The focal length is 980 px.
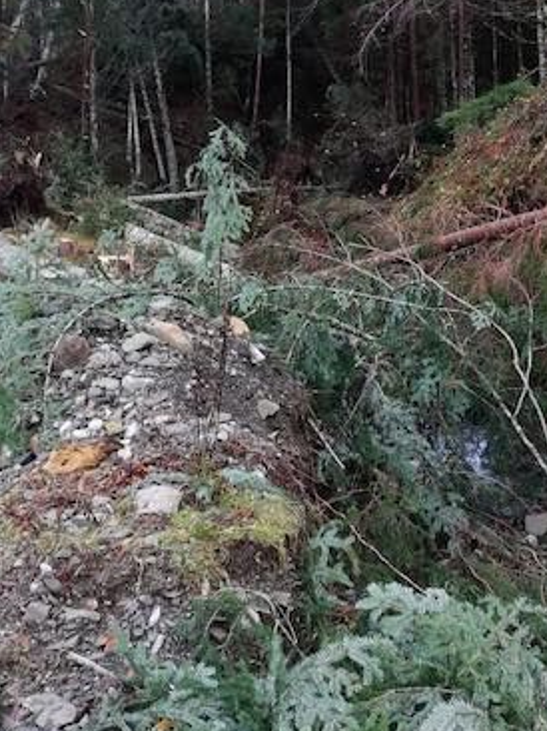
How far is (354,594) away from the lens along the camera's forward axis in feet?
12.5

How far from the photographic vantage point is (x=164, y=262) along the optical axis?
16.1 feet

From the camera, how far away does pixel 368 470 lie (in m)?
4.69

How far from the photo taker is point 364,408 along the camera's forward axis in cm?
486

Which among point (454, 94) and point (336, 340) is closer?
point (336, 340)

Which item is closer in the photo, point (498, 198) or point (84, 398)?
point (84, 398)

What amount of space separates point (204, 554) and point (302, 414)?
1438mm

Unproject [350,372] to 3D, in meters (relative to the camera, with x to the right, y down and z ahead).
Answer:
(0.40, 0.03, 5.02)

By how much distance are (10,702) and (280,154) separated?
61.3ft

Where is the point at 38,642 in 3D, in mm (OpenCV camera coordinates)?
(-764, 893, 3343)

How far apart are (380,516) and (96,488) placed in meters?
1.23

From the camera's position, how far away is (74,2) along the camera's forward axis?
21.5 m

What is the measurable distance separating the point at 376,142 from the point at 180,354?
1436 centimetres

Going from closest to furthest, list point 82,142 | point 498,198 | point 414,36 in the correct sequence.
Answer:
point 498,198
point 82,142
point 414,36

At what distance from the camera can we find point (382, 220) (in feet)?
30.7

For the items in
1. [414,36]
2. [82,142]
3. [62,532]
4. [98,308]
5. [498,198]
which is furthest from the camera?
[414,36]

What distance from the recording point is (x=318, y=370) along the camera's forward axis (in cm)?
493

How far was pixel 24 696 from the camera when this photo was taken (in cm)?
318

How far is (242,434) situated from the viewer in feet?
14.5

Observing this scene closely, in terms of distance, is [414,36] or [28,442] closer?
[28,442]

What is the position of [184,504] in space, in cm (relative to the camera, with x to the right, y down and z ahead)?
(-34, 52, 384)

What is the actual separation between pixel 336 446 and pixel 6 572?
1739 mm

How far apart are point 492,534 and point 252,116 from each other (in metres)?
23.0
